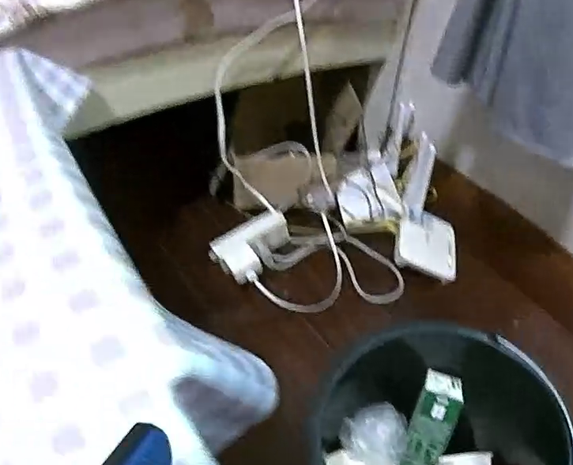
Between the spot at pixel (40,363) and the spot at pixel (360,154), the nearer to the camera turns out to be the spot at pixel (40,363).
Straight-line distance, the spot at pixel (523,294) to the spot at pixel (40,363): 0.827 m.
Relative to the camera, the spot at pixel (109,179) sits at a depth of 1.020 m.
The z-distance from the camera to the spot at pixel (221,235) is 0.887 m.
